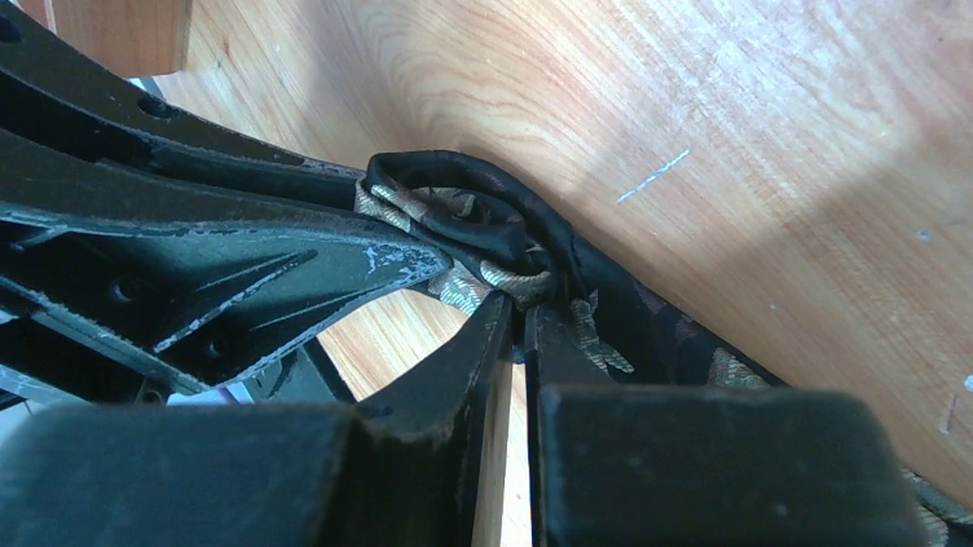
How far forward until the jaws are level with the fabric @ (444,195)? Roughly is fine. 0.02 meters
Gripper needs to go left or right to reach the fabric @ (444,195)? left
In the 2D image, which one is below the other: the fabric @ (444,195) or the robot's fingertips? the robot's fingertips
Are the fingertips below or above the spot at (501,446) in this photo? above
